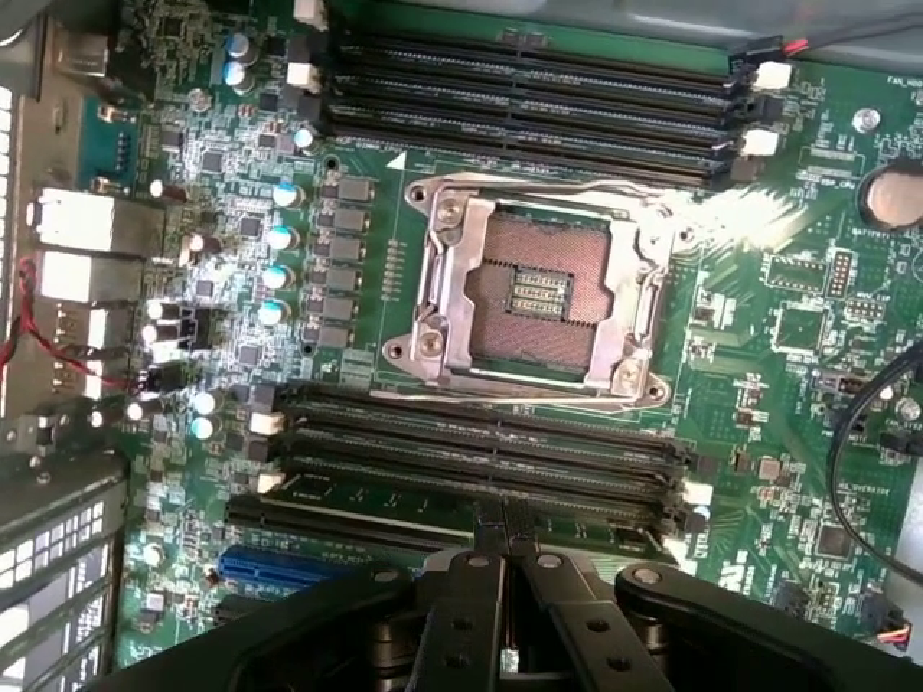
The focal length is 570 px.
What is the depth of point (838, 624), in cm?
20.5
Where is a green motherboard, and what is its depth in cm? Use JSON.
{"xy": [789, 296], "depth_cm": 19.4}
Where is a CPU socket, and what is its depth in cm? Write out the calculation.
Position in the image: (542, 274)
Opposite edges: (419, 283), (661, 298)
Size in the image = √((661 - 419)² + (298 - 283)²) = 242 px
Real size ≈ 8.3 cm
Depth = focal length · real size / size in the image = 570 · 8.3 / 242 = 19.5 cm
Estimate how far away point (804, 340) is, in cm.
19.5
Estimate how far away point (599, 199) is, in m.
0.194
